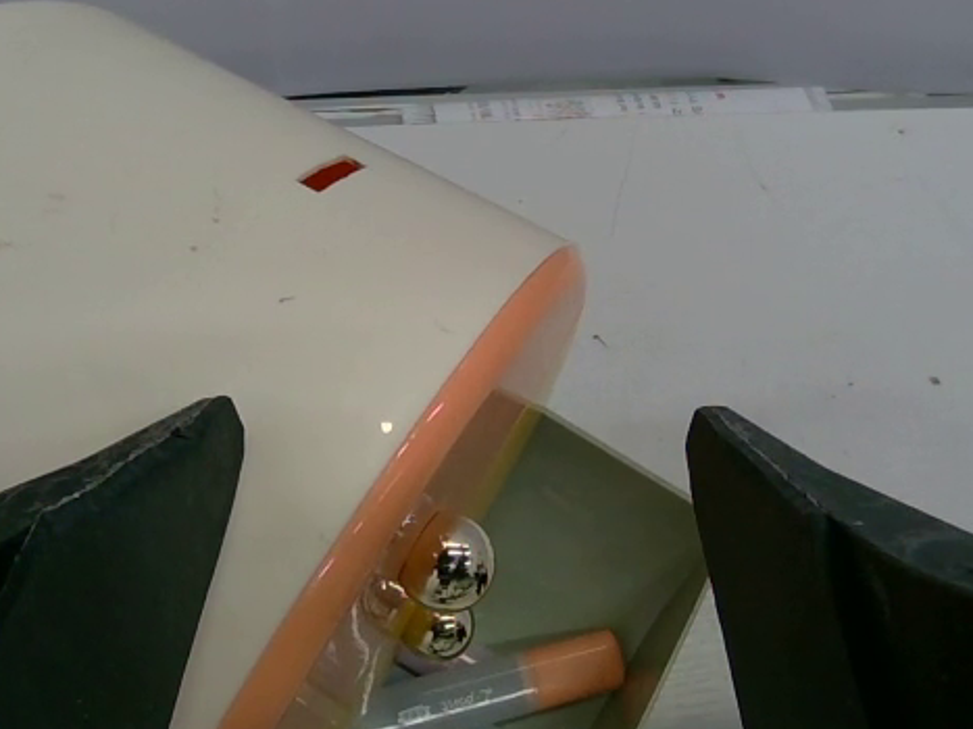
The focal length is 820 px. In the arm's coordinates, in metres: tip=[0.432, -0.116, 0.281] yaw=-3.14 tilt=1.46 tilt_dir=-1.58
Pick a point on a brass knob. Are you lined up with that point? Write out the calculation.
Brass knob: pixel (448, 567)
Spot straight below the gripper: (452, 455)
Offset right in the picture ~ 0.003 m
Offset up in the picture ~ -0.011 m
Picture right, in the arm's axes = (cos(yaw), sin(yaw)) = (cos(-3.14), sin(-3.14)) = (-1.000, -0.002)
Picture up, in the arm's axes = (-sin(yaw), cos(yaw)) = (0.002, -1.000)
Move = offset right * picture right + offset up * picture up = 0.003 * (-1.000, -0.002) + (-0.011) * (0.002, -1.000) = (-0.003, 0.011) m
New position = tip + move = (0.432, -0.116) + (-0.003, 0.011) = (0.429, -0.105) m
Length of the move = sqrt((-0.003)**2 + 0.011**2) = 0.011 m
Lined up (within 0.02 m)? 0.011 < 0.02, so yes
